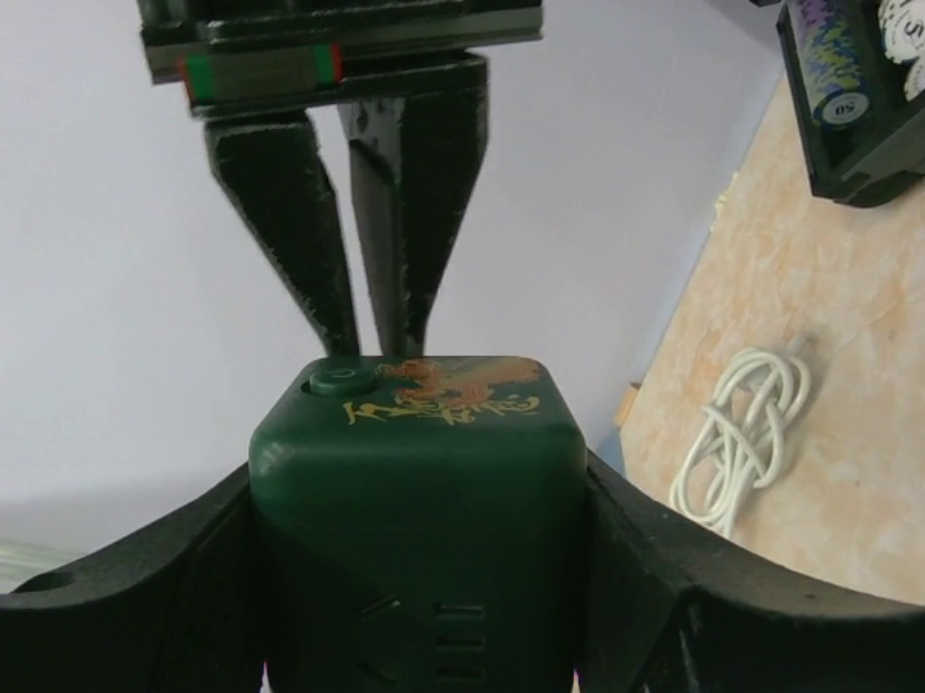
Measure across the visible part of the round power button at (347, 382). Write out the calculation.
Physical size: about 1.3 cm
Edges: (309, 382), (376, 382)
Size in pixels = 376 - 309 = 67 px
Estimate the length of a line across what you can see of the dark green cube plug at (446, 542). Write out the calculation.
Physical size: about 5.1 cm
Edges: (261, 542), (577, 542)
Size in pixels = 577 - 261 = 316 px
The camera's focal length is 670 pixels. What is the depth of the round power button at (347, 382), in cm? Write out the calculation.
Distance from the camera = focal length * physical size / size in pixels = 670 * 1.3 / 67 = 13.0 cm
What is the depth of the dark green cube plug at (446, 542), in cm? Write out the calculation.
Distance from the camera = focal length * physical size / size in pixels = 670 * 5.1 / 316 = 10.8 cm
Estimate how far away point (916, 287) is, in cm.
42.5
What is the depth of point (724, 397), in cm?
51.2
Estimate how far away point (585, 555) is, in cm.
11.2
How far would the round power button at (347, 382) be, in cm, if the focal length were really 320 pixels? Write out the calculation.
Distance from the camera = focal length * physical size / size in pixels = 320 * 1.3 / 67 = 6.2 cm
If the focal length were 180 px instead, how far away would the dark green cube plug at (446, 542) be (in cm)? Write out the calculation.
Distance from the camera = focal length * physical size / size in pixels = 180 * 5.1 / 316 = 2.9 cm
